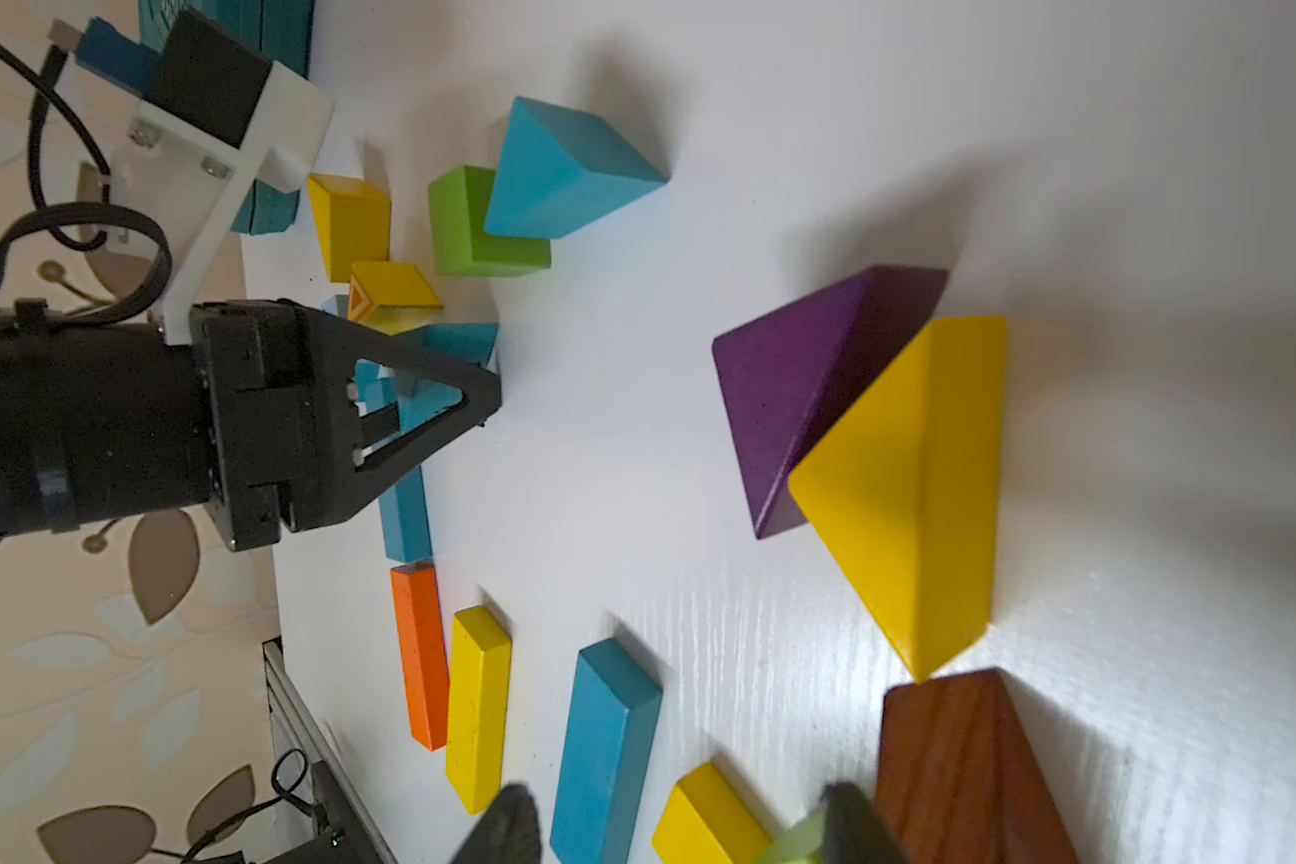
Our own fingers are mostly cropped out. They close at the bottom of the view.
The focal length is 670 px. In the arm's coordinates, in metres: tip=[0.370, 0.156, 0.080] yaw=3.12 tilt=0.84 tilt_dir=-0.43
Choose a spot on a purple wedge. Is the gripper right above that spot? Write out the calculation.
Purple wedge: at (817, 395)
Where the gripper would land: (912, 659)
Error right in the picture: about -0.007 m
Error up in the picture: about 0.054 m
Picture right, in the arm's axes = (cos(yaw), sin(yaw)) = (cos(3.12), sin(3.12)) = (-1.000, 0.022)
Picture up, in the arm's axes = (-sin(yaw), cos(yaw)) = (-0.022, -1.000)
Move = error right * picture right + error up * picture up = -0.007 * (-1.000, 0.022) + 0.054 * (-0.022, -1.000) = (0.006, -0.054) m
Goal = tip + move = (0.370, 0.156) + (0.006, -0.054) = (0.376, 0.102) m
Distance to move = sqrt(0.006^2 + (-0.054)^2) = 0.054 m
Lined up (within 0.02 m)? 0.054 >= 0.02, so no
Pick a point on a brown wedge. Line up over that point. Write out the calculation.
Brown wedge: at (992, 822)
Where the gripper would land: (912, 659)
Error right in the picture: about 0.025 m
Error up in the picture: about -0.014 m
Picture right, in the arm's axes = (cos(yaw), sin(yaw)) = (cos(3.12), sin(3.12)) = (-1.000, 0.022)
Picture up, in the arm's axes = (-sin(yaw), cos(yaw)) = (-0.022, -1.000)
Move = error right * picture right + error up * picture up = 0.025 * (-1.000, 0.022) + (-0.014) * (-0.022, -1.000) = (-0.025, 0.015) m
Goal = tip + move = (0.370, 0.156) + (-0.025, 0.015) = (0.345, 0.171) m
Distance to move = sqrt((-0.025)^2 + 0.015^2) = 0.029 m
Lined up before moving (within 0.02 m)? 0.029 >= 0.02, so no
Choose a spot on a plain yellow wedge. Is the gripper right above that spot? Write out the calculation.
Plain yellow wedge: at (910, 491)
Where the gripper would land: (912, 659)
Error right in the picture: about 0.011 m
Error up in the picture: about 0.040 m
Picture right, in the arm's axes = (cos(yaw), sin(yaw)) = (cos(3.12), sin(3.12)) = (-1.000, 0.022)
Picture up, in the arm's axes = (-sin(yaw), cos(yaw)) = (-0.022, -1.000)
Move = error right * picture right + error up * picture up = 0.011 * (-1.000, 0.022) + 0.040 * (-0.022, -1.000) = (-0.012, -0.040) m
Goal = tip + move = (0.370, 0.156) + (-0.012, -0.040) = (0.358, 0.116) m
Distance to move = sqrt((-0.012)^2 + (-0.040)^2) = 0.042 m
Lined up (within 0.02 m)? 0.042 >= 0.02, so no
